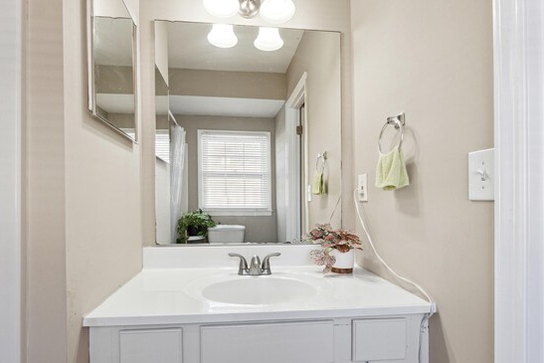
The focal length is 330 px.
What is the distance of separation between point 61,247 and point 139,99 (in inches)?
33.0

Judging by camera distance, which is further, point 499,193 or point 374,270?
point 374,270

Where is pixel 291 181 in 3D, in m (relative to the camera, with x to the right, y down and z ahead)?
(0.09, 0.00, 1.60)

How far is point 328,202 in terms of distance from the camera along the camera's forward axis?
5.23 ft

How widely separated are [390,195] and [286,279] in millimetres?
520

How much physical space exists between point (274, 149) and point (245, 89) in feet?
1.04

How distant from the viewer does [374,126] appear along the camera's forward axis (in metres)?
1.39

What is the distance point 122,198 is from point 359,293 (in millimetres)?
893

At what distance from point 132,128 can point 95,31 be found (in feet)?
1.29

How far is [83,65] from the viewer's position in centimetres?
89

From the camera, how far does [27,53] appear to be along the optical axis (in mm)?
760

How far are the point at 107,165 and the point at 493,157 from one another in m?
1.07

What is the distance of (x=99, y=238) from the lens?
99 cm

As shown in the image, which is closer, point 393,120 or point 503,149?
point 503,149

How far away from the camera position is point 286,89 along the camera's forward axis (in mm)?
1592

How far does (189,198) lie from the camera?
1515 millimetres

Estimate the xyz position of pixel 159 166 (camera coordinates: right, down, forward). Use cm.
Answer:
(-50, -7, 148)

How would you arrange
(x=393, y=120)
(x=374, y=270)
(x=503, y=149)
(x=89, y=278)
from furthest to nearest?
(x=374, y=270), (x=393, y=120), (x=89, y=278), (x=503, y=149)

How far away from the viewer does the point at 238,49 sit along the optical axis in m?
1.55

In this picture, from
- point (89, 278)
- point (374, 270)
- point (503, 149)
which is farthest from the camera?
point (374, 270)

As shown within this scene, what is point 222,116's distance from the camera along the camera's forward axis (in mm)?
1531

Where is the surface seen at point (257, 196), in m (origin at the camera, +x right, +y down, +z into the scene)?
(-0.07, 0.07, 1.57)
